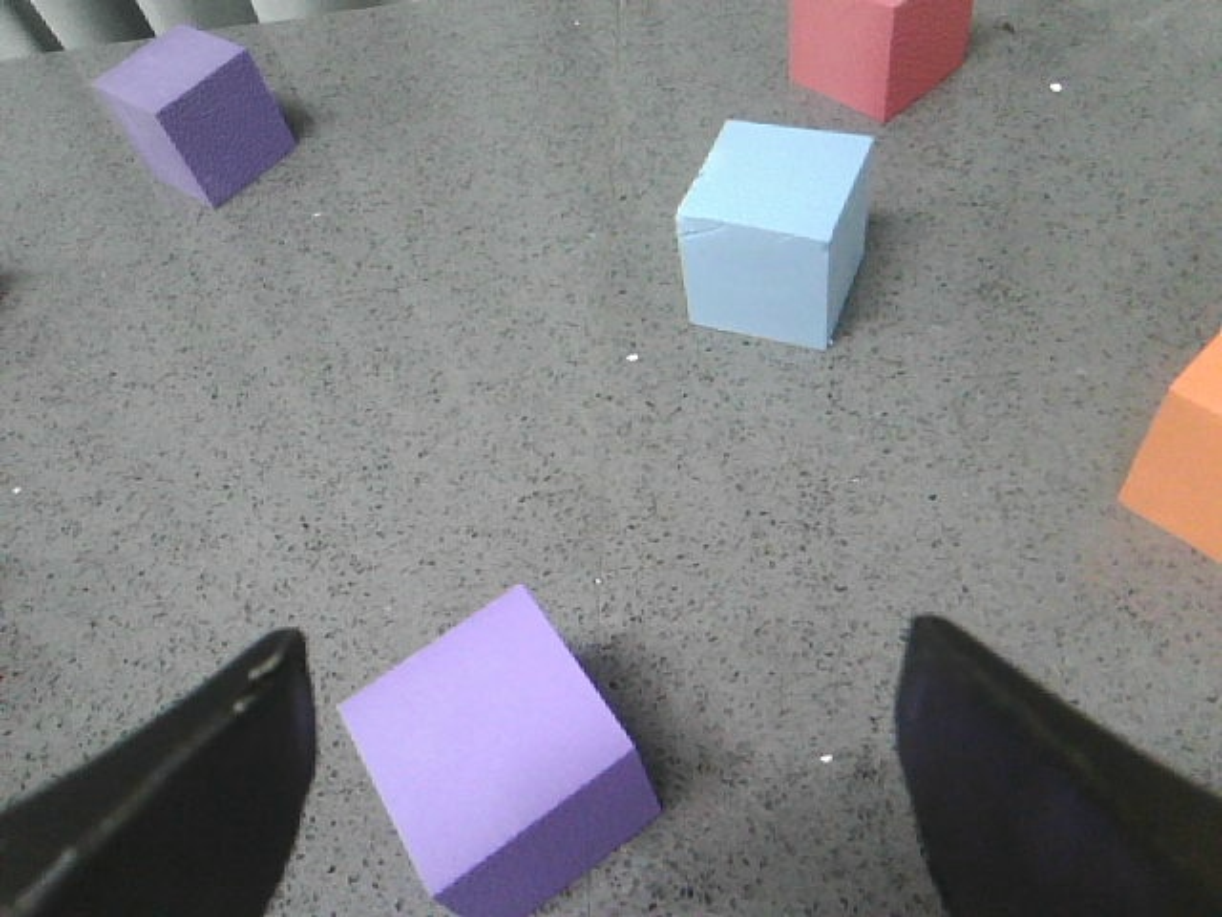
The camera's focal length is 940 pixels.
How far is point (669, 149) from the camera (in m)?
0.476
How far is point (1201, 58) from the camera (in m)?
0.453
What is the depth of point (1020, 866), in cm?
8.8
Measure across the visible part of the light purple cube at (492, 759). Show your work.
Real span ≈ 8.2 cm
Edge pixels: (420, 651), (574, 882)
Apparent span = √((574 − 420)² + (882 − 651)²) = 278 px
